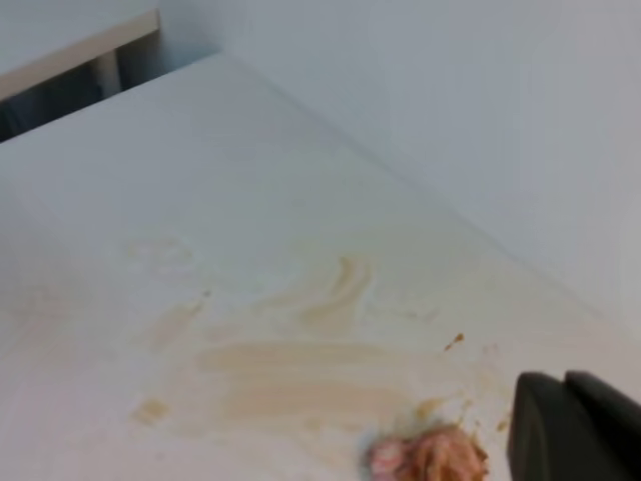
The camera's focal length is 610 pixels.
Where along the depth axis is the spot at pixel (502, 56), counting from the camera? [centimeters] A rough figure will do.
53 centimeters.
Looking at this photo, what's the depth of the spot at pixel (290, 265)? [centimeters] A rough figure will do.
It's roughly 57 centimeters from the lens.
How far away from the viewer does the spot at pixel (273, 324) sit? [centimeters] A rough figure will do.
It's 53 centimeters away.
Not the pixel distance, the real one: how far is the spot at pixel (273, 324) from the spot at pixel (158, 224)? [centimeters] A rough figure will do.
Around 15 centimeters, point to point.
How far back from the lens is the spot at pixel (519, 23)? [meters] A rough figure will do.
Somewhere near 0.50 meters.
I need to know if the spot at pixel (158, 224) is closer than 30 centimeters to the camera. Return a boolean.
false
